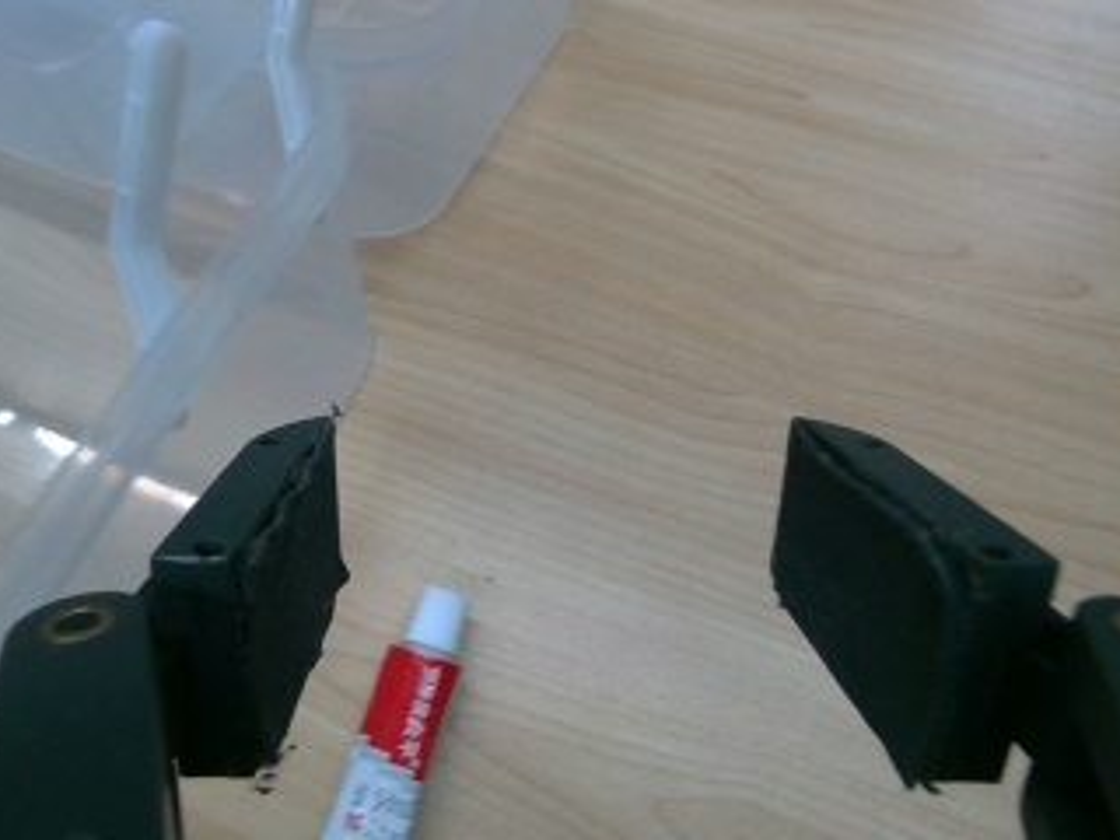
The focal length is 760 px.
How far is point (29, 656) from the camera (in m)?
0.063
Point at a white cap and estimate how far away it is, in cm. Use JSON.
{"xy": [435, 631], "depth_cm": 20.8}
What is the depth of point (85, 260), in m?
0.282
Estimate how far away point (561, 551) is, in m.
0.232
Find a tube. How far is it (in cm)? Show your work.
Pixel: (425, 694)
Edges: (369, 708), (435, 730)
Apparent size = √((435 - 369)² + (730 - 708)²) = 70 px
True size ≈ 1.8 cm
Depth = focal length · true size / apparent size = 760 · 1.8 / 70 = 19.5 cm
